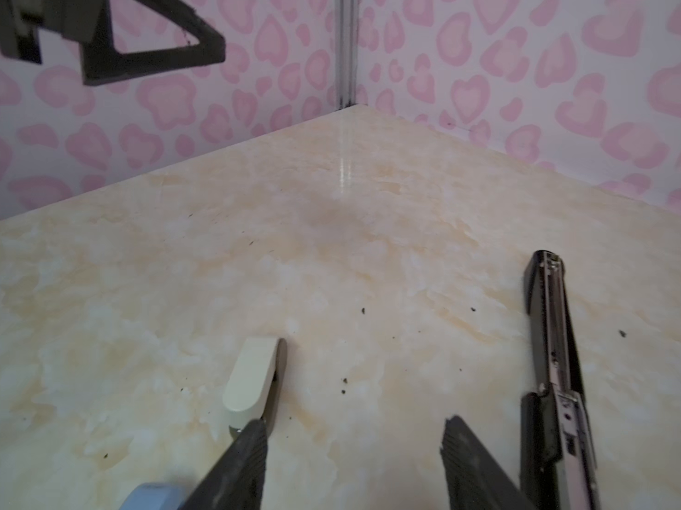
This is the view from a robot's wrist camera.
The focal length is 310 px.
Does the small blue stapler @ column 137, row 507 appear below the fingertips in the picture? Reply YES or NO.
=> YES.
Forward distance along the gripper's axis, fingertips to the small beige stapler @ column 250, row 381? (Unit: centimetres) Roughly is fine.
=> Around 7 centimetres.
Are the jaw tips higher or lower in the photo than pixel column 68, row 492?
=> Higher.
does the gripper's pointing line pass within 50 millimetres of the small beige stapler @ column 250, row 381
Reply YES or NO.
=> NO.
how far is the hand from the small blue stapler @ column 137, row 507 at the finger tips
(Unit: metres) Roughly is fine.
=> Around 0.13 metres.
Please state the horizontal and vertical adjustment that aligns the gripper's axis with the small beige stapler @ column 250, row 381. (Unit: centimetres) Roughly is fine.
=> 6 centimetres left, then 6 centimetres down.
